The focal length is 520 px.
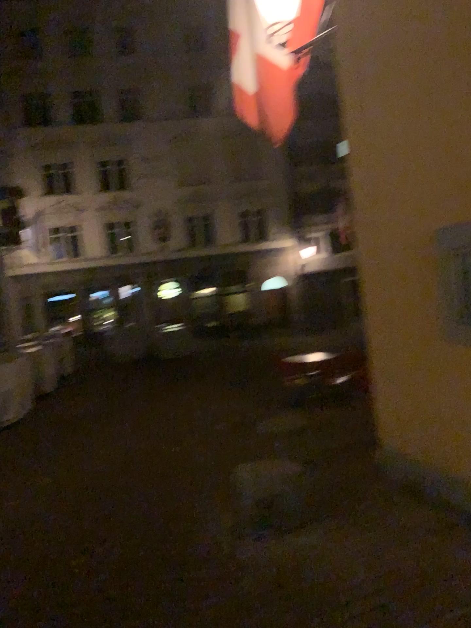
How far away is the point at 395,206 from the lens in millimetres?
3549

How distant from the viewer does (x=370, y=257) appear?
3918mm

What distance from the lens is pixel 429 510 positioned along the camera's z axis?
3.42 metres

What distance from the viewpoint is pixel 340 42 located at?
13.0 ft

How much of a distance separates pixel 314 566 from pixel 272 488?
72cm

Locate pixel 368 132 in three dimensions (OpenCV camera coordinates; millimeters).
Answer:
(954, -1247, 3734)

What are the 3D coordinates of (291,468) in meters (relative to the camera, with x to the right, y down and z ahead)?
(0.41, 1.14, 3.70)

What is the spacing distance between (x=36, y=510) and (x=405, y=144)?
12.7ft

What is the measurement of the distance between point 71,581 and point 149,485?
1479mm

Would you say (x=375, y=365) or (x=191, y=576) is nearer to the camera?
(x=191, y=576)

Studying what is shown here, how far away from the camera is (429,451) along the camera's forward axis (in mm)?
3568

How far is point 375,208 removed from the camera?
12.4 feet

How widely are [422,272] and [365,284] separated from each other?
663mm

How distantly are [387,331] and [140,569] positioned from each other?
7.52 feet

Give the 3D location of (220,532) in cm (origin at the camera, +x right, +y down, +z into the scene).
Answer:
(-9, 155, 360)

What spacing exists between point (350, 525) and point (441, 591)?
0.88m

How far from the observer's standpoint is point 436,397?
3426 millimetres

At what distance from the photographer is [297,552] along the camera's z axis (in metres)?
3.15

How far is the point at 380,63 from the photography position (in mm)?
3510
